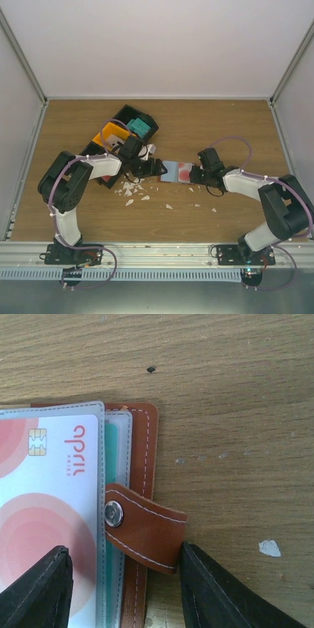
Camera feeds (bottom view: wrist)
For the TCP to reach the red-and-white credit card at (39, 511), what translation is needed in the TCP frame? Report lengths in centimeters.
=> left 3.6 cm, up 1.1 cm, forward 1.6 cm
